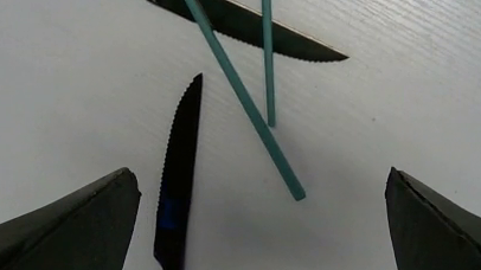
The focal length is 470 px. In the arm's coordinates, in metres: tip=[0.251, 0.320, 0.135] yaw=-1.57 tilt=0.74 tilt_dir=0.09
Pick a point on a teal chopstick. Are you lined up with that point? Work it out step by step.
Teal chopstick: pixel (274, 149)
Spot straight below the gripper: (286, 128)
Gap right in the image ≈ -0.007 m
Gap up in the image ≈ -0.013 m
Image right, in the arm's axes = (cos(yaw), sin(yaw)) = (cos(-1.57), sin(-1.57)) = (0.001, -1.000)
Image up, in the arm's axes = (-sin(yaw), cos(yaw)) = (1.000, 0.001)
Move = gap right · image right + gap up · image up = -0.007 · (0.001, -1.000) + (-0.013) · (1.000, 0.001) = (-0.013, 0.007) m
New position = tip + move = (0.251, 0.320) + (-0.013, 0.007) = (0.238, 0.327) m
Distance to move = √((-0.013)² + 0.007²) = 0.015 m
Lined up (within 0.02 m)? 0.015 < 0.02, so yes
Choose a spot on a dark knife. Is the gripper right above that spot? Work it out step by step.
Dark knife: pixel (177, 182)
Spot straight below the gripper: (286, 128)
Gap right in the image ≈ -0.065 m
Gap up in the image ≈ -0.034 m
Image right, in the arm's axes = (cos(yaw), sin(yaw)) = (cos(-1.57), sin(-1.57)) = (0.001, -1.000)
Image up, in the arm's axes = (-sin(yaw), cos(yaw)) = (1.000, 0.001)
Move = gap right · image right + gap up · image up = -0.065 · (0.001, -1.000) + (-0.034) · (1.000, 0.001) = (-0.034, 0.065) m
New position = tip + move = (0.251, 0.320) + (-0.034, 0.065) = (0.217, 0.385) m
Distance to move = √((-0.034)² + 0.065²) = 0.073 m
Lined up (within 0.02 m)? 0.073 ≥ 0.02, so no
